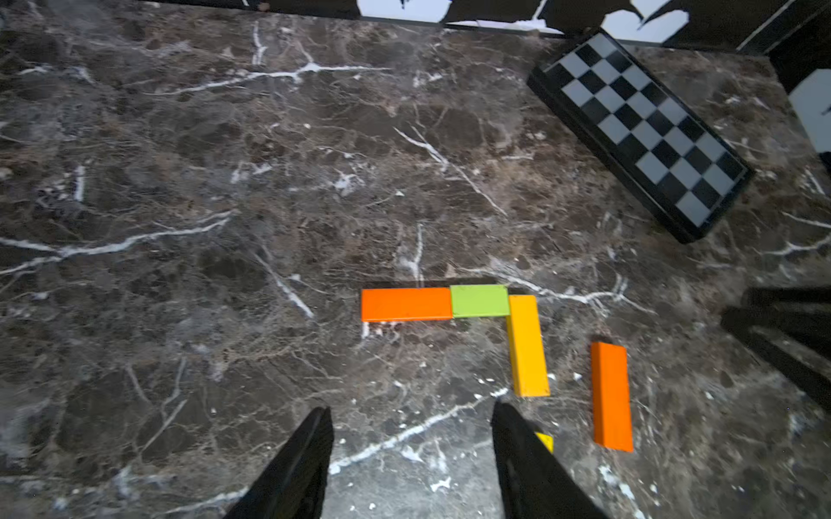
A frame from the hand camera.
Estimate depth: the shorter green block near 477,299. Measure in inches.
11.6 inches
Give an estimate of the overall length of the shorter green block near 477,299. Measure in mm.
59 millimetres
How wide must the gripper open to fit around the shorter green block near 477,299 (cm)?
3.0 centimetres
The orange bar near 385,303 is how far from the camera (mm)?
283 millimetres
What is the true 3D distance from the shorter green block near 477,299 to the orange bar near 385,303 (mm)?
93 millimetres
